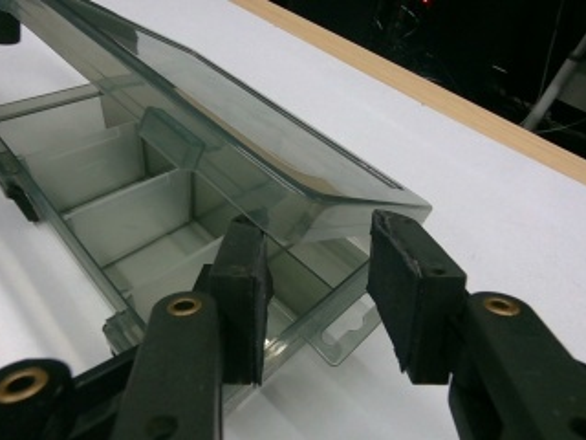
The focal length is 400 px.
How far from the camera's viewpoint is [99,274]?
149 millimetres

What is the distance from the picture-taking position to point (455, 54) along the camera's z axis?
1789 millimetres

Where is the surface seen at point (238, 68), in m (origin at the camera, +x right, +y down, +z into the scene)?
(-0.050, -0.141, 0.369)

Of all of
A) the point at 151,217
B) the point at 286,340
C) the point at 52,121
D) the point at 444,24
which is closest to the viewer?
the point at 286,340

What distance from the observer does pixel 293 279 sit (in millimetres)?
177

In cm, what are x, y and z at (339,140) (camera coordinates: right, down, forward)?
(3.6, -6.2, 31.2)

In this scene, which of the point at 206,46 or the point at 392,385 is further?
the point at 206,46

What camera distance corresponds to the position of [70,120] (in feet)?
0.780

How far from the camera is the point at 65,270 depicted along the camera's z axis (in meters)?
0.194

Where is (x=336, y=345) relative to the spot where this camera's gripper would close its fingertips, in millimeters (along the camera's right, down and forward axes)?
(9, 40, 40)

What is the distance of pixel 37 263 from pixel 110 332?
84 millimetres

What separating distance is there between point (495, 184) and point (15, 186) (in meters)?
0.308

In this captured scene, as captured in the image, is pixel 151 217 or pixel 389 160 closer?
pixel 151 217

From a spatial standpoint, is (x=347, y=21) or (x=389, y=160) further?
(x=347, y=21)

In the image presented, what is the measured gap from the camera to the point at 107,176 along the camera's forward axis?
226 millimetres

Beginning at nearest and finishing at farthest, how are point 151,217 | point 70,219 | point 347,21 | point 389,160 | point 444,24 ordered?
point 70,219, point 151,217, point 389,160, point 347,21, point 444,24

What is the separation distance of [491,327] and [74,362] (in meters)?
0.166

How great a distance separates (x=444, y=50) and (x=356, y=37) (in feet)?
1.815

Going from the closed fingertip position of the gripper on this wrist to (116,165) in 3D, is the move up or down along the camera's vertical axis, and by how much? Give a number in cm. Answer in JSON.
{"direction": "up", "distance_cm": 3.9}

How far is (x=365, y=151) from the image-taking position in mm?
306

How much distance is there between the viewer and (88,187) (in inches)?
8.74

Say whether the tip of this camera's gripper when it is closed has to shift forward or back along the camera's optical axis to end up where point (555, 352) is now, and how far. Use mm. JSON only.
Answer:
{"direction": "back", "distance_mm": 55}

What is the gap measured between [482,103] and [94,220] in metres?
1.945

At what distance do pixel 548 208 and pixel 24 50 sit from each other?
437mm

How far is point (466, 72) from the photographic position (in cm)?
180.1

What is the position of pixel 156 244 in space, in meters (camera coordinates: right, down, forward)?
(-0.073, 0.013, 0.212)

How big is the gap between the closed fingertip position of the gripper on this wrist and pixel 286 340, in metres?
0.048
